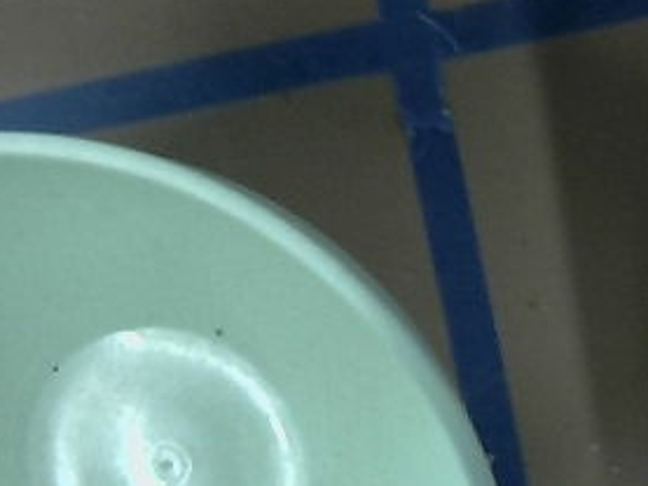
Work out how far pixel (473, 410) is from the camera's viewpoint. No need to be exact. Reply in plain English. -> Its depth is about 9 inches.
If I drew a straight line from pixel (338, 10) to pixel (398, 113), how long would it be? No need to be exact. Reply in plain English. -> Approximately 1 inch.
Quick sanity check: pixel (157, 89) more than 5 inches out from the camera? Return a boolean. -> true
